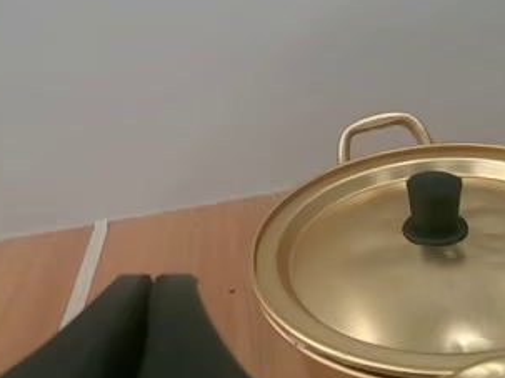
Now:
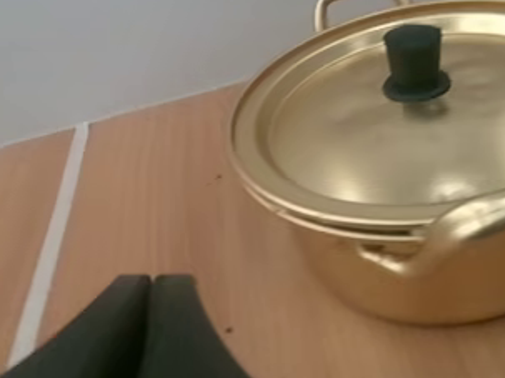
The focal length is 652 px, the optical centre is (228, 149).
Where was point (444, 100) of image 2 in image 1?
[461, 247]
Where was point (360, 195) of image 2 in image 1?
[376, 336]
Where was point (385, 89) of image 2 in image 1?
[405, 229]
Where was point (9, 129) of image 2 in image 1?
[29, 219]
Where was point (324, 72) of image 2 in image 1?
[345, 203]
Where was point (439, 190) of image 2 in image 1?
[453, 339]
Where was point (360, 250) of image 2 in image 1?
out of view
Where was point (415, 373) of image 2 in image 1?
out of view
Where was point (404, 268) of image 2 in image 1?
out of view
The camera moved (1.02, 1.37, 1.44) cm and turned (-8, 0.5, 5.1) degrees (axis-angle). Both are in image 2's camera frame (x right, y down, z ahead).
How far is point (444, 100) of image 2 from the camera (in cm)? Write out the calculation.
Same point in image 1: (461, 247)
Lens distortion: small
Without the rotation = (461, 247) rotated by (8, -0.5, -5.1) degrees = (456, 135)
Shift in y = 135 − 100 = 35 px
Pixels from centre = 135 − 149 = -14 px
Depth = (focal length × move down − pixels from centre × move ahead) ÷ shift = (652 × 1.37 − (-14) × 1.44) ÷ 35 = (893.24 − (-20.16)) ÷ 35 = 913.4 ÷ 35 = 26.1 cm
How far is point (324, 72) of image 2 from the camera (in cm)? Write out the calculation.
Same point in image 1: (345, 203)
Lens distortion: small
Without the rotation = (345, 203) rotated by (8, -0.5, -5.1) degrees = (339, 102)
Shift in y = 102 − 72 = 30 px
Pixels from centre = 102 − 149 = -47 px
Depth = (focal length × move down − pixels from centre × move ahead) ÷ shift = (652 × 1.37 − (-47) × 1.44) ÷ 30 = (893.24 − (-67.68)) ÷ 30 = 960.92 ÷ 30 = 32.0 cm
